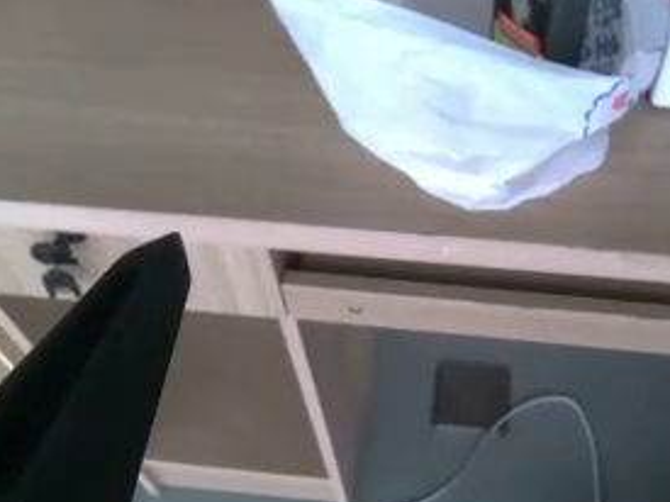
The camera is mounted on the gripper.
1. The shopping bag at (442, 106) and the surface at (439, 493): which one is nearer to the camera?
the shopping bag at (442, 106)
